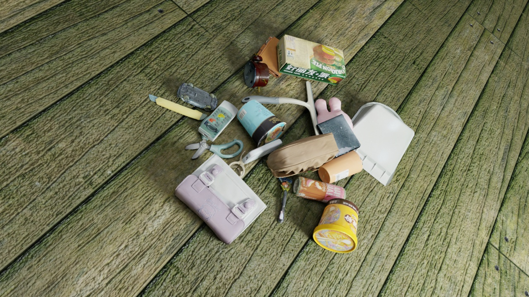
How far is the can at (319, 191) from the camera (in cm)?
110.6
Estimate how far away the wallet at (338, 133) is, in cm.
116.3
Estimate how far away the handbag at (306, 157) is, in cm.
108.6
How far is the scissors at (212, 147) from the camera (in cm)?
109.1
